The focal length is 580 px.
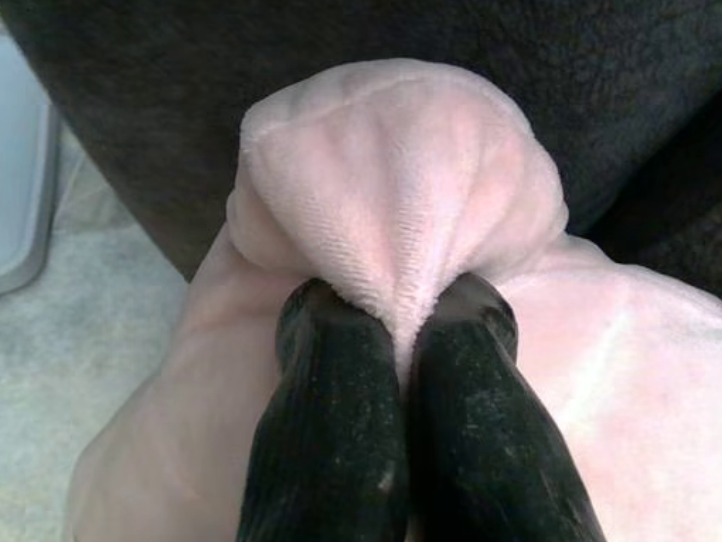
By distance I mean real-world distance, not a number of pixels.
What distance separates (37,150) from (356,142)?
1.391 ft

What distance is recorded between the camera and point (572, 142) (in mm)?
154

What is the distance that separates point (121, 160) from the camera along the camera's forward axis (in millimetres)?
222

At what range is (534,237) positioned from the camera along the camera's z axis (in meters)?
0.112

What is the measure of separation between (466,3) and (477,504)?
3.95 inches

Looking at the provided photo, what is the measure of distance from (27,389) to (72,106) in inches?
10.73

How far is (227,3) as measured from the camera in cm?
13.8

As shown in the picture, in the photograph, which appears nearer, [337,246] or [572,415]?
[337,246]

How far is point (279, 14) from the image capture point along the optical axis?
0.135 m

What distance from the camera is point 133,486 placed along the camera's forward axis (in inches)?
5.31

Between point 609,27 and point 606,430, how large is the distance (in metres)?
0.085

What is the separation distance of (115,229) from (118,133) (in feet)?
0.893

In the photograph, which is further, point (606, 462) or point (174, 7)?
point (174, 7)

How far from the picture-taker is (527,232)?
0.107m

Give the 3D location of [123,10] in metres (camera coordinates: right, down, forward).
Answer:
(-0.064, -0.071, 0.151)

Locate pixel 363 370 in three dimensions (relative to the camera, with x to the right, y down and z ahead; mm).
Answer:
(0, 11, 64)

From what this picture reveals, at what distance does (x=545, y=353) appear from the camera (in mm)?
121

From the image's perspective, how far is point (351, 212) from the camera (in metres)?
0.079

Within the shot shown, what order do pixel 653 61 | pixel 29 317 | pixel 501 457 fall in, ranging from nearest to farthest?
pixel 501 457, pixel 653 61, pixel 29 317

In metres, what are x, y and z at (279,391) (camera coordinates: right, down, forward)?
(-0.009, 0.013, 0.064)

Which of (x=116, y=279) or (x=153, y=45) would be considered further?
(x=116, y=279)

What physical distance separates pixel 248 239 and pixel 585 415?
75mm

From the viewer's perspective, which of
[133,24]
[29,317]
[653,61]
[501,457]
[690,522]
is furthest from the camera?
[29,317]
